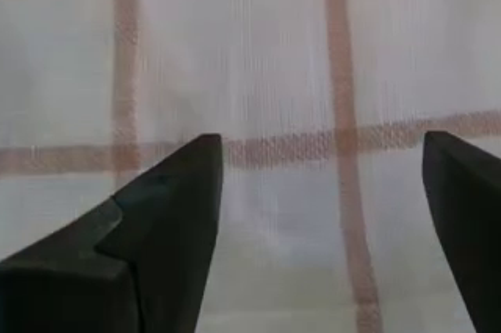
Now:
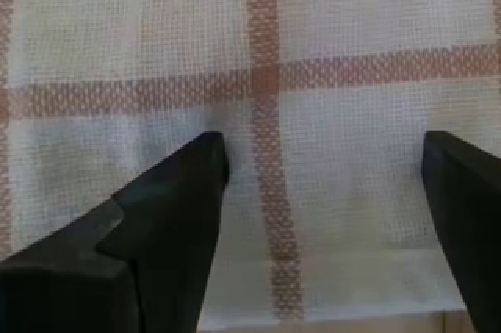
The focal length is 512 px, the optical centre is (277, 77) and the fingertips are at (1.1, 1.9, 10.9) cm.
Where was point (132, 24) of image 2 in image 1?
[234, 89]
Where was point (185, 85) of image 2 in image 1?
[283, 145]
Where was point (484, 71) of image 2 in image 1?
out of view
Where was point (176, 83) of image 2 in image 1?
[275, 143]
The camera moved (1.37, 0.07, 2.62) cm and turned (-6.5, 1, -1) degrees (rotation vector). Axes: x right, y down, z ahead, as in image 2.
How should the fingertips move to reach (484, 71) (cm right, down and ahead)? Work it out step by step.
In image 1: out of view, so can't triangulate
Depth ≈ 11.3 cm
Right of the camera = (x - centre x) * depth / focal length = (484 - 277) * 11.3 / 512 = 4.6 cm
Down from the camera = (y - centre y) * depth / focal length = (71 - 77) * 11.3 / 512 = -0.1 cm
Offset = (right, down, depth) - fingertips = (4.6, -0.1, 11.3) - (1.1, 1.9, 10.9) = (3.5, -2.0, 0.4) cm
Between the fingers? maybe
